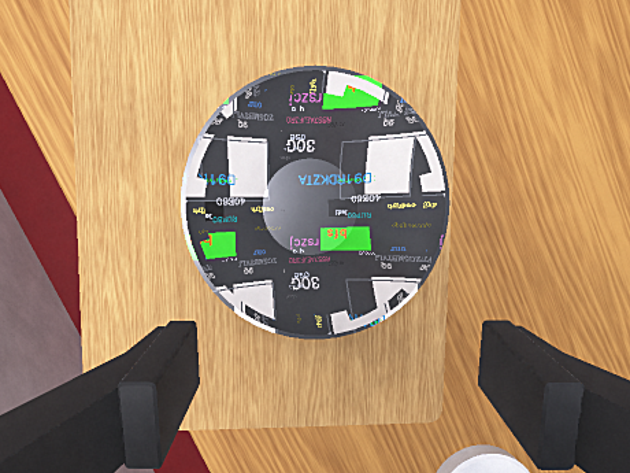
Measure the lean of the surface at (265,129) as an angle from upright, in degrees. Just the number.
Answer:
49
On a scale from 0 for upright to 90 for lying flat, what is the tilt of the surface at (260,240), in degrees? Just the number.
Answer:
52
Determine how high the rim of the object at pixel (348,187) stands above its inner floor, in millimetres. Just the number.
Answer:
49
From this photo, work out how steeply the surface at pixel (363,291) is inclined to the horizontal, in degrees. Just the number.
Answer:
42
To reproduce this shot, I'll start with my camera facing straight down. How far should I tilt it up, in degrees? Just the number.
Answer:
8
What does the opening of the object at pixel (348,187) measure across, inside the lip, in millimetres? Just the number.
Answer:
184
